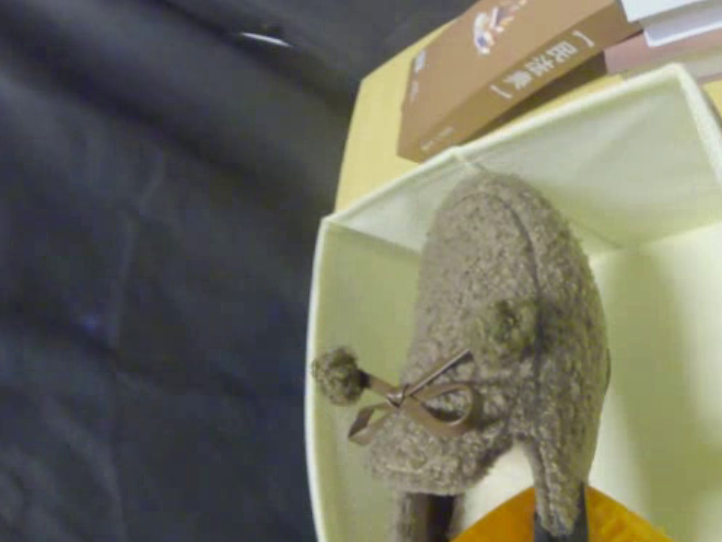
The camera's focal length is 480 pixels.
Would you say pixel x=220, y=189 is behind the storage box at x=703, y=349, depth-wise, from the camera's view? Yes.
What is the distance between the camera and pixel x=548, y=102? 39.5 cm.
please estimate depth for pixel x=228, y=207 74.5 cm.
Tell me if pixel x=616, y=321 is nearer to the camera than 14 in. Yes.
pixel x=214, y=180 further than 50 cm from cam Yes.
